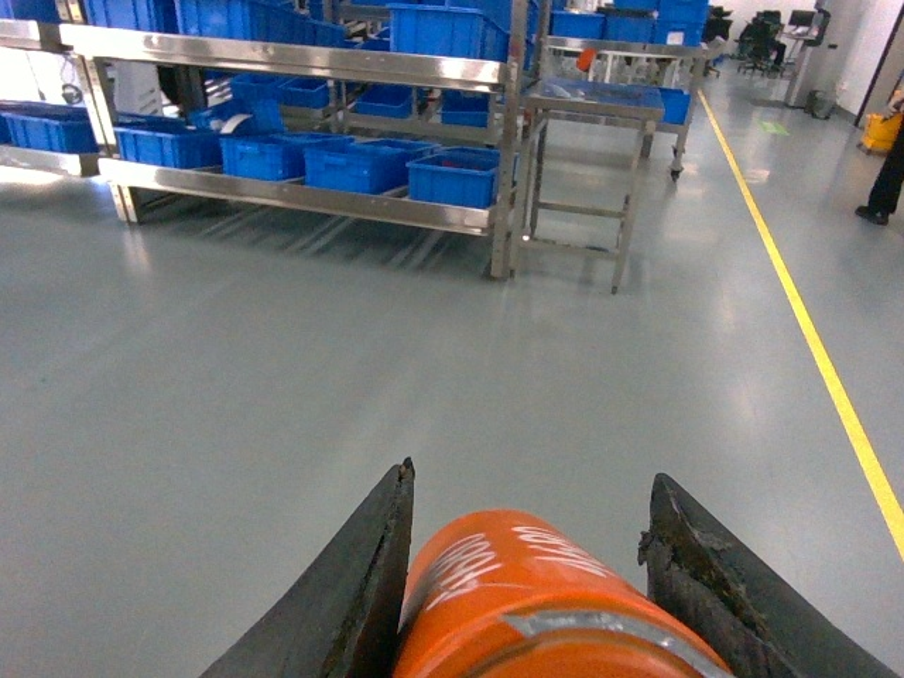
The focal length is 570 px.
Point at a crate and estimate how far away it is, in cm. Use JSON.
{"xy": [459, 177], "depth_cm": 226.5}
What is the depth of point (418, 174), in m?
2.304
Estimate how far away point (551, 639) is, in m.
0.066
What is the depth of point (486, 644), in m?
0.066
